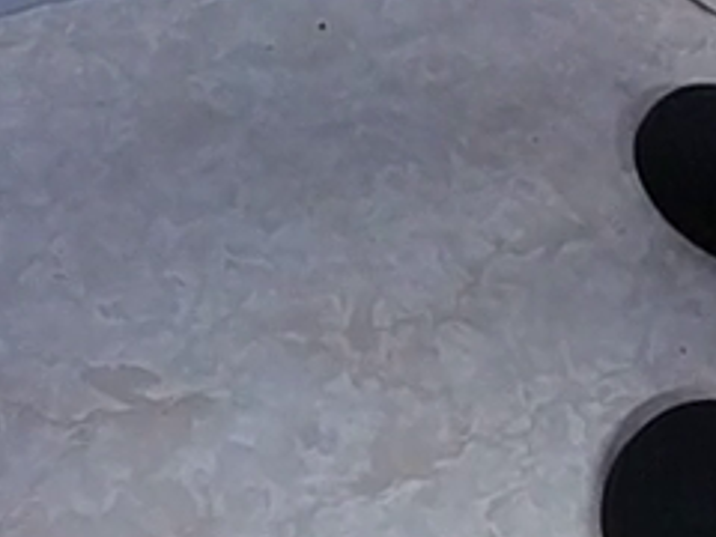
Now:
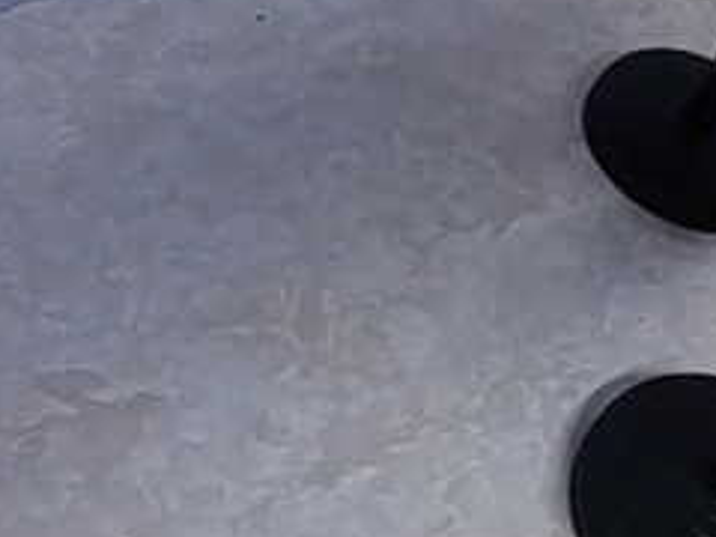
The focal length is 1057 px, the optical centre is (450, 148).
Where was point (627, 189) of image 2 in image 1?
[675, 221]
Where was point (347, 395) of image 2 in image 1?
[396, 407]
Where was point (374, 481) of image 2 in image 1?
[419, 494]
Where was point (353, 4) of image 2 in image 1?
[414, 19]
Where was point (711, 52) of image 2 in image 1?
out of view
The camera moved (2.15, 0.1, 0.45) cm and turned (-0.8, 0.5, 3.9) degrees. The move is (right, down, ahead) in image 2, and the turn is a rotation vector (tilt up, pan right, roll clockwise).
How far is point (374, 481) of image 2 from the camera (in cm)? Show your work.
Match in image 1: (419, 494)
Lens distortion: too large to triangulate
Depth ≈ 37.1 cm
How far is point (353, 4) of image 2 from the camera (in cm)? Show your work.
Match in image 1: (414, 19)
Lens distortion: small
With the camera's turn undone = (414, 19) rotated by (0.8, -0.5, -3.9) degrees = (395, 7)
Parallax in x = 395 − 353 = 42 px
Pixels from centre = 395 − 450 = -55 px
Depth = (focal length × move right − pixels from centre × move ahead) / parallax = (1057 × 2.15 − (-55) × 0.45) / 42 = (2272.55 − (-24.75)) / 42 = 2297.3 / 42 = 54.7 cm
